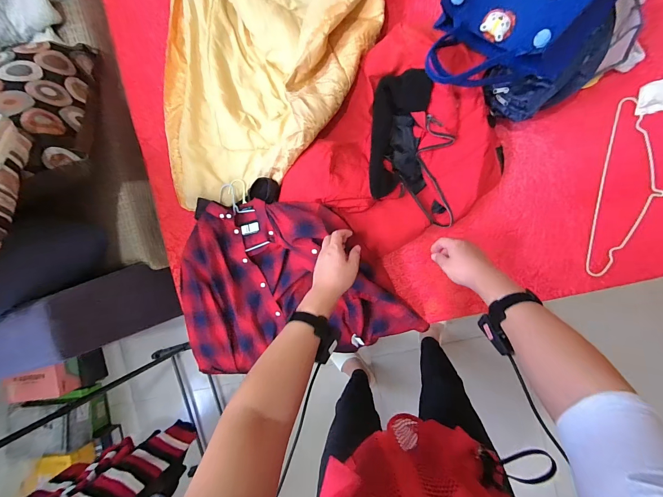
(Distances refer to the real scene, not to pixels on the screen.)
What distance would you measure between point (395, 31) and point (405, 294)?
0.66 metres

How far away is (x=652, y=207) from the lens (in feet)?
2.56

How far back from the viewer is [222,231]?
882mm

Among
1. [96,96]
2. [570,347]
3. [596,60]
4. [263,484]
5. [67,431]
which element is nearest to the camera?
[263,484]

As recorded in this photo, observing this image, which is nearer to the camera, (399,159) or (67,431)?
(399,159)

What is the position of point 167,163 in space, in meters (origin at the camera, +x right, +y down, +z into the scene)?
(-0.509, -0.264, 0.976)

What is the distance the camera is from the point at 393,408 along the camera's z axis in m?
1.30

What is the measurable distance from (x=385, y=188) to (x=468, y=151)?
0.22 metres

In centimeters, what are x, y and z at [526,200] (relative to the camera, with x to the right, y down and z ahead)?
(51.9, -12.7, 83.7)

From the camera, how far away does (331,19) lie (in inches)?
30.31

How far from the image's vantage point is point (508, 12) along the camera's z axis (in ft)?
2.15

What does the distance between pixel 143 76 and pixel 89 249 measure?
60.4cm

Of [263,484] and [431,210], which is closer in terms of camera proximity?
[263,484]

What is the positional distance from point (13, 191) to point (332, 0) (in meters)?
0.90

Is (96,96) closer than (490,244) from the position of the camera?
No

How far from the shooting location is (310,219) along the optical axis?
76.3 cm

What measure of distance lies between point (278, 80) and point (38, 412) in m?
1.78

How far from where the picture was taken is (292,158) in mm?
790

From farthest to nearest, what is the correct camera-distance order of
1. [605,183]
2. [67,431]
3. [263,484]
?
[67,431]
[605,183]
[263,484]

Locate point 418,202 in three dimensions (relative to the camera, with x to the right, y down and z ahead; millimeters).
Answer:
(230, -122, 836)

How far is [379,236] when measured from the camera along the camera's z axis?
88.4 cm

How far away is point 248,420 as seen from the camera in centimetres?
38.4

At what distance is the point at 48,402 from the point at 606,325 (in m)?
2.90
